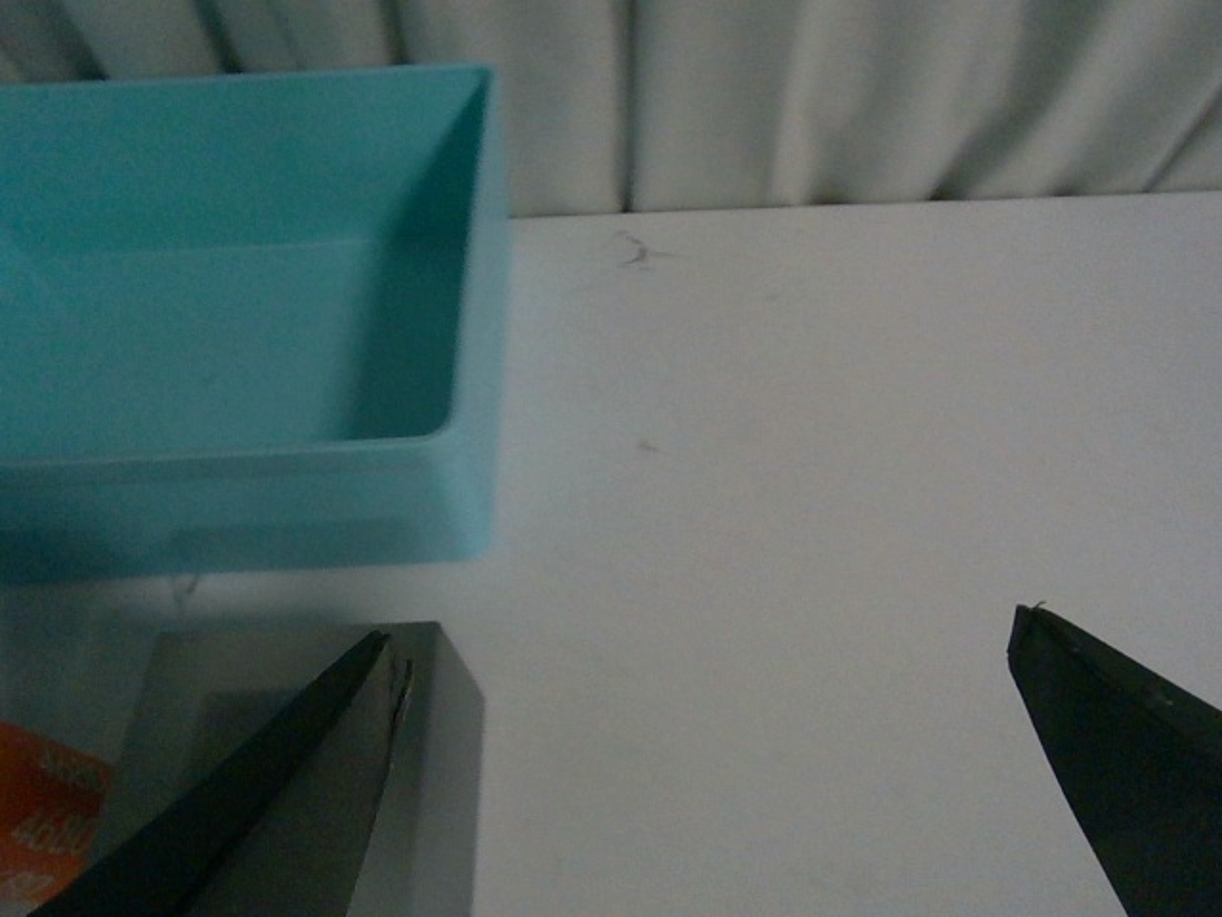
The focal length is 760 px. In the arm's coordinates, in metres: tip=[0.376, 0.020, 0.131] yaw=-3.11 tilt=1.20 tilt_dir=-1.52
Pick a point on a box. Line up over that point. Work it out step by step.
Box: at (256, 266)
Where the gripper would land: (658, 909)
Offset right in the picture ≈ -0.228 m
Offset up in the picture ≈ 0.327 m
Picture right, in the arm's axes = (cos(yaw), sin(yaw)) = (cos(-3.11), sin(-3.11)) = (-1.000, -0.032)
Picture up, in the arm's axes = (-sin(yaw), cos(yaw)) = (0.032, -1.000)
Move = offset right × picture right + offset up × picture up = -0.228 × (-1.000, -0.032) + 0.327 × (0.032, -1.000) = (0.238, -0.320) m
Goal = tip + move = (0.376, 0.020) + (0.238, -0.320) = (0.614, -0.300) m
Length of the move = √(0.238² + (-0.320)²) = 0.399 m
Already lined up (within 0.02 m)? 0.399 ≥ 0.02, so no
